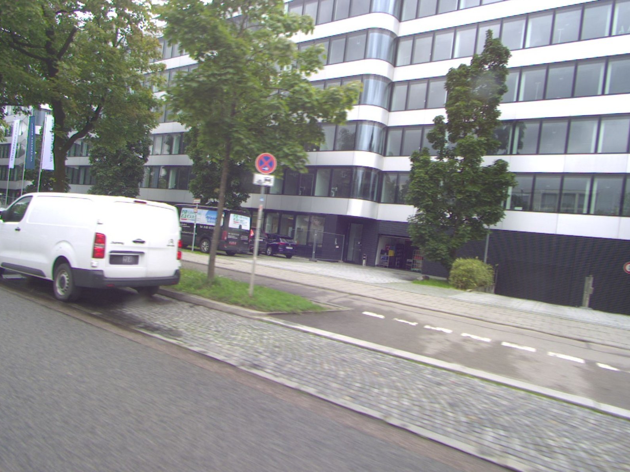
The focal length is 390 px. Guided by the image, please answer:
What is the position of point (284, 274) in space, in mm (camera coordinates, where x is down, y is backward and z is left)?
(1243, -12827, 1001)

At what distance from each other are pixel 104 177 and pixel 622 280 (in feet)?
124

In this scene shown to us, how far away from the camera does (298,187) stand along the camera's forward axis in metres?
29.8

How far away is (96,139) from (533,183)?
75.0 feet

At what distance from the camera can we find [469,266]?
16.6m

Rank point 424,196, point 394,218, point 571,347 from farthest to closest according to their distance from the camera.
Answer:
point 394,218 > point 424,196 > point 571,347

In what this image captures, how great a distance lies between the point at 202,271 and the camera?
1114cm

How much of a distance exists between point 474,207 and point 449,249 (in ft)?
9.21

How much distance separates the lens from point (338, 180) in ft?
105

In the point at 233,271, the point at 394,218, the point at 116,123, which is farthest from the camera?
the point at 394,218

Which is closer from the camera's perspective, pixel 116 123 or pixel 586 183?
pixel 116 123

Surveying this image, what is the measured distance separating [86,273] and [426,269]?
2258cm

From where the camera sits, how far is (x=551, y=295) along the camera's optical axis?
2217 centimetres

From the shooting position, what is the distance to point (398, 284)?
14517 millimetres

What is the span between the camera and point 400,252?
105 ft

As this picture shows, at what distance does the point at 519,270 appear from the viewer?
75.8 ft

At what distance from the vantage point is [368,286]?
12.4m

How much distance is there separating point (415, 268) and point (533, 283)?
7909 millimetres

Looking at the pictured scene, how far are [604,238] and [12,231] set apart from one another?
25475 mm

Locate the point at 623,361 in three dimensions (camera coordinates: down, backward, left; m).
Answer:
(2.02, -6.46, -5.13)

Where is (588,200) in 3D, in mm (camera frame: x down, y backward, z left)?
(-1909, -21869, -15238)

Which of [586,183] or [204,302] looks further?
[586,183]

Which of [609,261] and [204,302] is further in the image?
[609,261]
